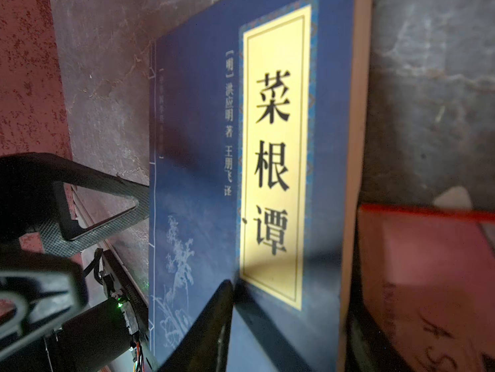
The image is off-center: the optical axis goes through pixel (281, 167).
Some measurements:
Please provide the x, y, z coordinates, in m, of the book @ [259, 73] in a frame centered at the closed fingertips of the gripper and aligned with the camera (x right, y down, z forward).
(-0.007, -0.082, -0.014)
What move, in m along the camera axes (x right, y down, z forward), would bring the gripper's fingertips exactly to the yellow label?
(0.000, -0.088, -0.020)
